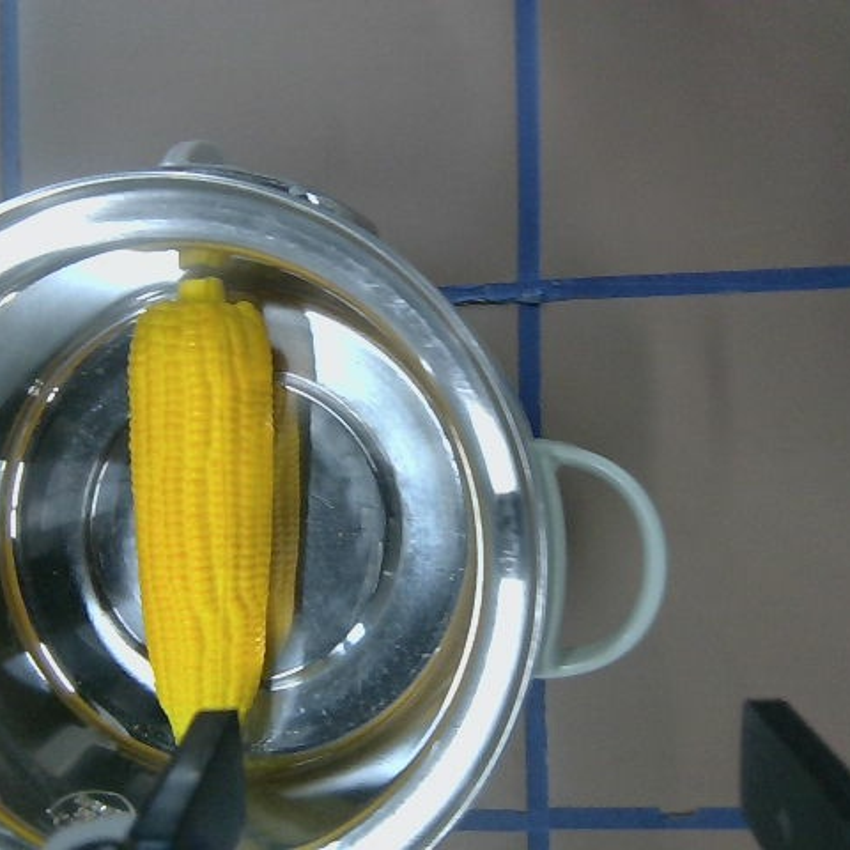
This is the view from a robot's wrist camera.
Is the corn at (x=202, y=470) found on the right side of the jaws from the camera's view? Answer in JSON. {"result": false}
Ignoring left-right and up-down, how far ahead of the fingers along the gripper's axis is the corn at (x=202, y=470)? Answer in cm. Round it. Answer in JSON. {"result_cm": 13}
